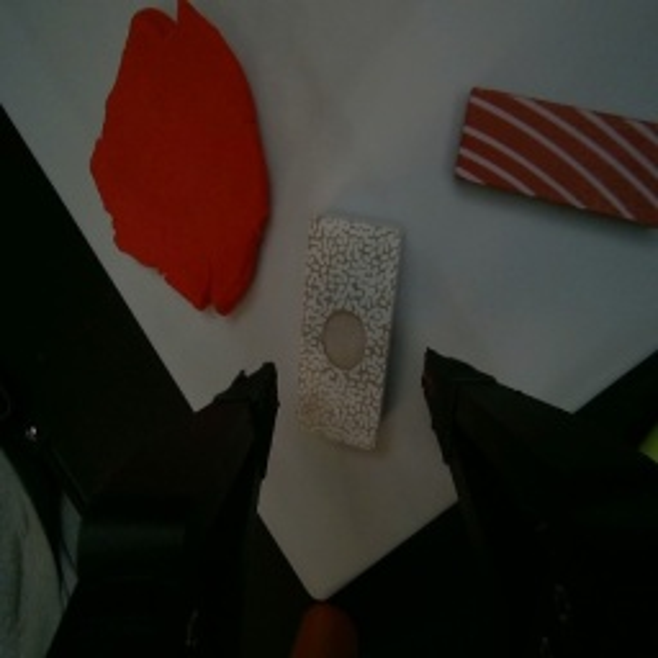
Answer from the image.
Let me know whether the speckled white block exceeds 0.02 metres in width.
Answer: yes
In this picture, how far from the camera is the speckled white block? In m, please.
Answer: 0.168 metres
